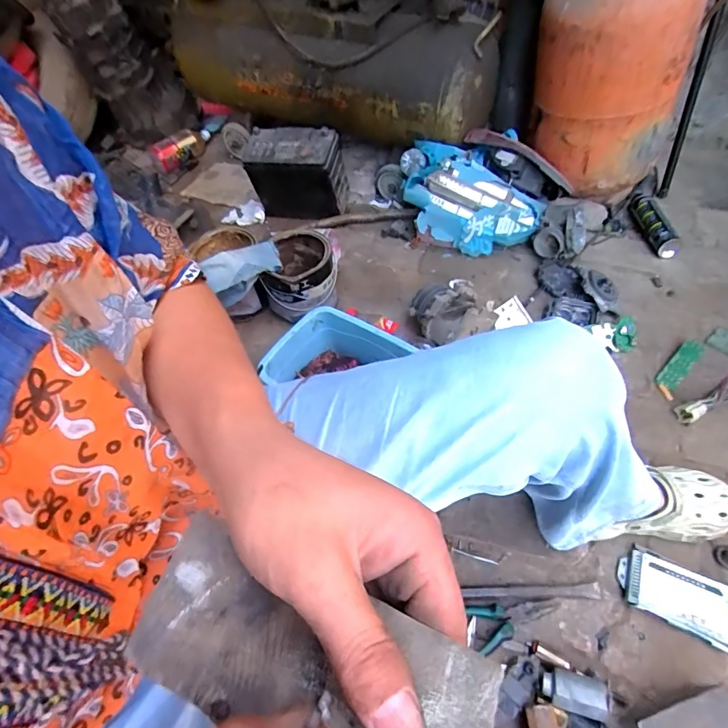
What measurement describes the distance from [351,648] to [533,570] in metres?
0.640

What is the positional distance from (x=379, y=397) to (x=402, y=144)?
3.474 ft

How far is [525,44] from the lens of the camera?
43.62 inches

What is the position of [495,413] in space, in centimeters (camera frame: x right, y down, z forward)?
(10.1, 3.8, 33.8)

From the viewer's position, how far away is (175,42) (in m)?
1.344

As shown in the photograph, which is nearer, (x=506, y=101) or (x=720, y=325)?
(x=720, y=325)

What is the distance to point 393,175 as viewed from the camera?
1247 mm

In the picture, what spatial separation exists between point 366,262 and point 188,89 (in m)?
1.040

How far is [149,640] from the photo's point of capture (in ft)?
0.572

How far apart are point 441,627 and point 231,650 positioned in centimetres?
8.0

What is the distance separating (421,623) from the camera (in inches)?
5.92

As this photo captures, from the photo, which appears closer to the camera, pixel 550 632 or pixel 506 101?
pixel 550 632

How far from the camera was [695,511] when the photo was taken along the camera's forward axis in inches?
24.94

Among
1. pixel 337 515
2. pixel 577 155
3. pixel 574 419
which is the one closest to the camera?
pixel 337 515

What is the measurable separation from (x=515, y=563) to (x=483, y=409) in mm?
469

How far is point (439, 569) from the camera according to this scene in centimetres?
15.4

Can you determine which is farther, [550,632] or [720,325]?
[720,325]

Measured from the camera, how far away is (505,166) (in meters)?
1.056

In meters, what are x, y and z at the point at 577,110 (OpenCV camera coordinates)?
(0.466, -0.554, 0.958)

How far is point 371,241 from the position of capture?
46.07 inches

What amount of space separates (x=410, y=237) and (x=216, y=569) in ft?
3.555

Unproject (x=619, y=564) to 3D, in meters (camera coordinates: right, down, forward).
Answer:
(0.382, 0.300, 0.655)

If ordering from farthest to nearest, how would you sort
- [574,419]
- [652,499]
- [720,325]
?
1. [720,325]
2. [652,499]
3. [574,419]
